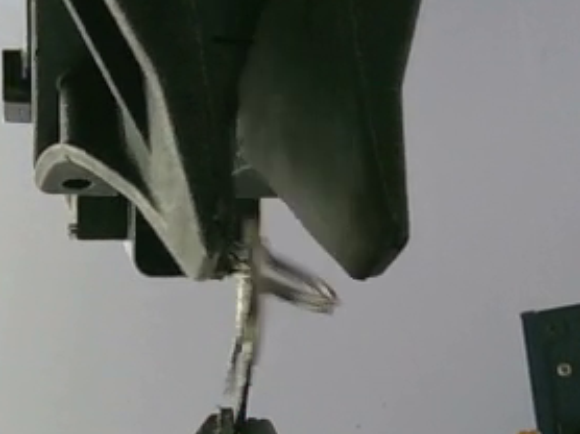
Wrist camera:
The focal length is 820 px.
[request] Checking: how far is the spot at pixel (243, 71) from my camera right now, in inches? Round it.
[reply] 8 inches.
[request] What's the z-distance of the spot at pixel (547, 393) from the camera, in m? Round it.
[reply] 0.38 metres.
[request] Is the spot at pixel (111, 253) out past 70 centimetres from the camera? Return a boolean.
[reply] True
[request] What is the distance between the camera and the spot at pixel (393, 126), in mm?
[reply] 144 millimetres.
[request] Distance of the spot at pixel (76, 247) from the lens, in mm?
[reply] 886 millimetres.
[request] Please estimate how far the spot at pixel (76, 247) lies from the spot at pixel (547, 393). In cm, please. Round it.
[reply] 62 centimetres.
